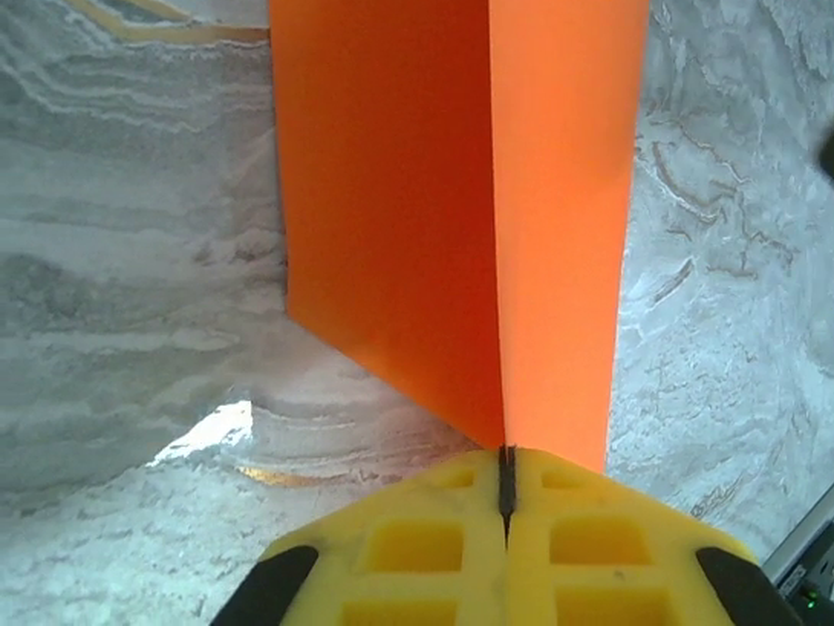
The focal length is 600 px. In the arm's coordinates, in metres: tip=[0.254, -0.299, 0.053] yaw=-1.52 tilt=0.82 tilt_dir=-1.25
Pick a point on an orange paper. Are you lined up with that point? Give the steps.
Orange paper: pixel (426, 127)
Going straight down, the gripper lands at: (362, 400)
Error right in the picture ~ -0.007 m (as if seen from straight overhead; perspective puts the point's pixel right of the landing spot)
Error up in the picture ~ 0.054 m
Picture right, in the arm's axes = (cos(yaw), sin(yaw)) = (cos(-1.52), sin(-1.52)) = (0.051, -0.999)
Picture up, in the arm's axes = (-sin(yaw), cos(yaw)) = (0.999, 0.051)
Move = error right * picture right + error up * picture up = -0.007 * (0.051, -0.999) + 0.054 * (0.999, 0.051) = (0.054, 0.010) m
New position = tip + move = (0.254, -0.299) + (0.054, 0.010) = (0.308, -0.289) m
Length of the move = sqrt(0.054**2 + 0.010**2) = 0.055 m
Lined up (within 0.02 m)? 0.055 >= 0.02, so no
